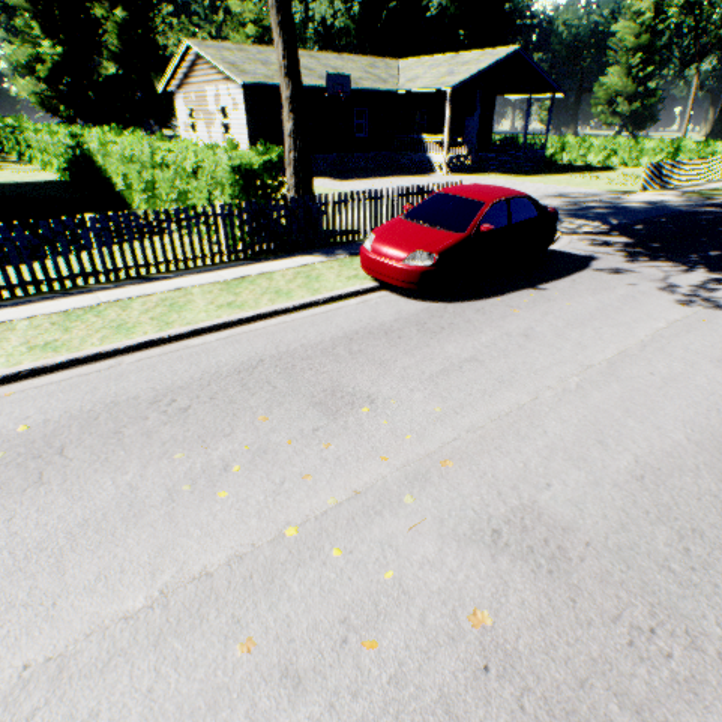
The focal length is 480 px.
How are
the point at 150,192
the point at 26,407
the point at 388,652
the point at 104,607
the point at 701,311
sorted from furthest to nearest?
the point at 150,192, the point at 701,311, the point at 26,407, the point at 104,607, the point at 388,652

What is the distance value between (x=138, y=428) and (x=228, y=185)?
7512 mm

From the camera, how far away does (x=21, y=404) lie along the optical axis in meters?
5.75

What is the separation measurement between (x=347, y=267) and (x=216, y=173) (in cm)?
364

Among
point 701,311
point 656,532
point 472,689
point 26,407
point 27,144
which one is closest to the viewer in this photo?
point 472,689

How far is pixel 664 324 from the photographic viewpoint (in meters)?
7.58

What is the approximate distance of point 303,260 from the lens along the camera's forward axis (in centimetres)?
1106

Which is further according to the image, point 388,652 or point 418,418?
point 418,418

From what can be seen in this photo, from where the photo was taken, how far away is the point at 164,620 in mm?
3159

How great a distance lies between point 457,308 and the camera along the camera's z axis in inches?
331

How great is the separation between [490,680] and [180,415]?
4.08 meters

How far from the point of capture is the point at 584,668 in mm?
2747

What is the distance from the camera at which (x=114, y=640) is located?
120 inches

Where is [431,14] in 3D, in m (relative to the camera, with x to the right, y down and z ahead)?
(6.51, -31.13, 44.35)

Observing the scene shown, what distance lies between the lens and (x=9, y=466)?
4.70 meters

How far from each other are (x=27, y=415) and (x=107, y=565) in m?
2.81

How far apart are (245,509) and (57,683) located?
1599 mm

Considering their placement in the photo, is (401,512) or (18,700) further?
(401,512)

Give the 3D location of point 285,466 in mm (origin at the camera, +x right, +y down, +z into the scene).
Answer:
(-700, 1006, 4575)

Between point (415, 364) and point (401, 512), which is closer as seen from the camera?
point (401, 512)

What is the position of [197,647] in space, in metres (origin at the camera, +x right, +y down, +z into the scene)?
(-1.01, 1.79, 2.98)

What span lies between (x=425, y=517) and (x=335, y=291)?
18.9ft

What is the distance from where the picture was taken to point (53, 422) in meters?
5.38
